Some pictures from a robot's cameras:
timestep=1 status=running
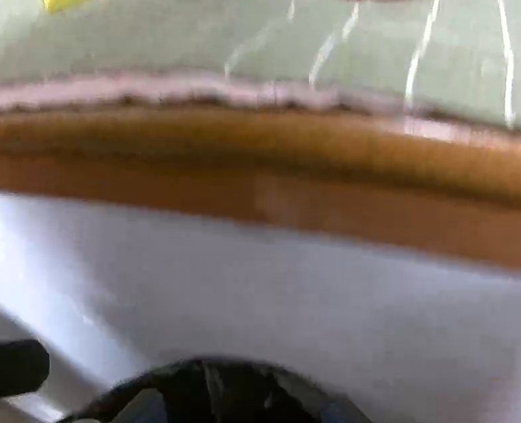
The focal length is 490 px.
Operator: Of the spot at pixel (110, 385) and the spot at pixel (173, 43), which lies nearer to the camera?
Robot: Comparing the spot at pixel (110, 385) and the spot at pixel (173, 43), the smaller distance from the camera belongs to the spot at pixel (173, 43).
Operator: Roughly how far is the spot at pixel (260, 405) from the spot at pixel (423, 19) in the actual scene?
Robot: Measured in 3D, the distance from the spot at pixel (260, 405) to the spot at pixel (423, 19) is 28.4 cm.
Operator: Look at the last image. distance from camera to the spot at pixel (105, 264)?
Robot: Along the camera's viewing axis, the spot at pixel (105, 264) is 33.5 cm out.
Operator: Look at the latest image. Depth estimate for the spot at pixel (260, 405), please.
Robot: From where the picture was taken, the spot at pixel (260, 405) is about 35.0 cm away.
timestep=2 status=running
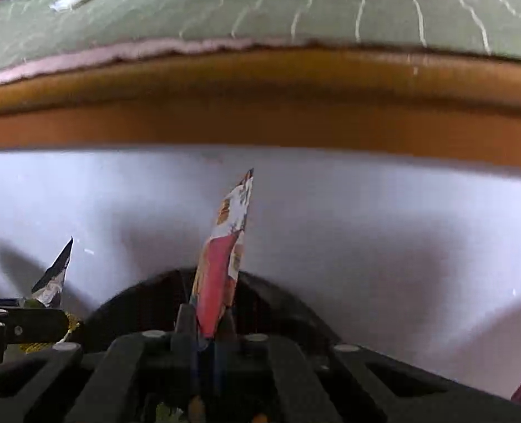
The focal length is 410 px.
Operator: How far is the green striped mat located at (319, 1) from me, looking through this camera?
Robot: The estimated depth of the green striped mat located at (319, 1) from the camera is 21.3 cm.
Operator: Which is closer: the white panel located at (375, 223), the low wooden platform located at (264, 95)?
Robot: Between the white panel located at (375, 223) and the low wooden platform located at (264, 95), the one more in the foreground is the low wooden platform.
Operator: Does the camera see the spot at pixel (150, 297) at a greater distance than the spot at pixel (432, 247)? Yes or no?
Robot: yes
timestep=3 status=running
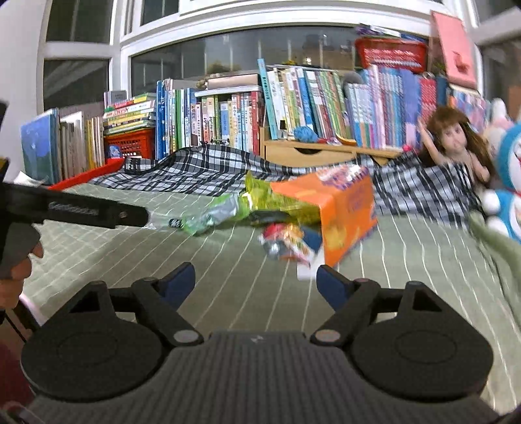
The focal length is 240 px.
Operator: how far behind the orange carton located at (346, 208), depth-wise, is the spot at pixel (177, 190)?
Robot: The range offset of the spot at pixel (177, 190) beyond the orange carton located at (346, 208) is 27.9 cm.
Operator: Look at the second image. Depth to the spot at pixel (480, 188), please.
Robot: The estimated depth of the spot at pixel (480, 188) from the camera is 25.6 cm.
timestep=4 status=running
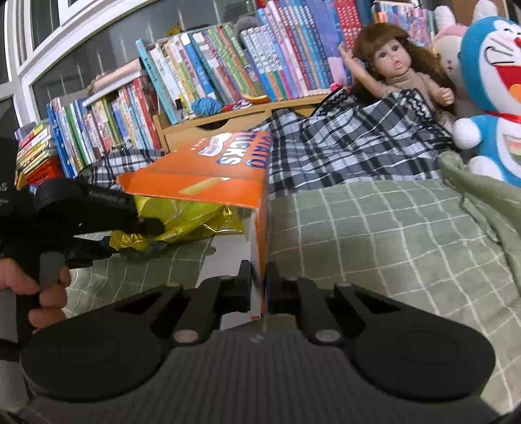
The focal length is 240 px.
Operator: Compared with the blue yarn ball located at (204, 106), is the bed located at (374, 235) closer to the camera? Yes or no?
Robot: yes
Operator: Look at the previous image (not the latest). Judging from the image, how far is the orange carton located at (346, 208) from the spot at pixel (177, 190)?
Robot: From the orange carton located at (346, 208) to the spot at pixel (177, 190) it is 39.8 cm.
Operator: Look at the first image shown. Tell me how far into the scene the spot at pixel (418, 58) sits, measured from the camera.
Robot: Along the camera's viewing axis, the spot at pixel (418, 58) is 15.7 cm out.
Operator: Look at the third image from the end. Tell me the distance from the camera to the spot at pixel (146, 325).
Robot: The distance between the lens and the spot at pixel (146, 325) is 41.2 cm.
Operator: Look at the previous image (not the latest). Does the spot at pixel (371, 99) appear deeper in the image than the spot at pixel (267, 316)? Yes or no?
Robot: yes
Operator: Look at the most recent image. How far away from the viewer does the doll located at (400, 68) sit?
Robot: In camera coordinates, the doll located at (400, 68) has a depth of 30.2 cm.
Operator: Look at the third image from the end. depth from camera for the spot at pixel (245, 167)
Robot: The spot at pixel (245, 167) lies at roughly 30.0 cm from the camera.
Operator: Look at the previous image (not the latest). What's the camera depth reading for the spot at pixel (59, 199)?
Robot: The spot at pixel (59, 199) lies at roughly 12.2 cm from the camera.
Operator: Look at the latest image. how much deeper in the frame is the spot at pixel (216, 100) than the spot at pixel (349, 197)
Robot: Measured from the camera, the spot at pixel (216, 100) sits behind the spot at pixel (349, 197) by 26.0 cm.
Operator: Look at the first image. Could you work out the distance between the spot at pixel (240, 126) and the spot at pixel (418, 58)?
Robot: The distance from the spot at pixel (240, 126) to the spot at pixel (418, 58) is 6.5 cm.
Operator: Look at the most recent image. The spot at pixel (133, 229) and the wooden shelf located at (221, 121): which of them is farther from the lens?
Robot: Out of the spot at pixel (133, 229) and the wooden shelf located at (221, 121), the one further from the camera is the wooden shelf located at (221, 121).
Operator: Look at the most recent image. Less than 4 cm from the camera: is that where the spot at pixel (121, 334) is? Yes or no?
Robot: no
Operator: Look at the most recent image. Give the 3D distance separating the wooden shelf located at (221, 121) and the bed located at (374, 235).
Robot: In the real scene, the wooden shelf located at (221, 121) and the bed located at (374, 235) are separated by 41.6 cm, point to point.
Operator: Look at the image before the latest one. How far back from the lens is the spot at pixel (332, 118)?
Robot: From the lens, the spot at pixel (332, 118) is about 64.6 cm away.
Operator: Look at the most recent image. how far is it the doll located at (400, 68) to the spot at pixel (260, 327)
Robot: The distance from the doll located at (400, 68) to the spot at pixel (260, 327) is 42.1 cm.
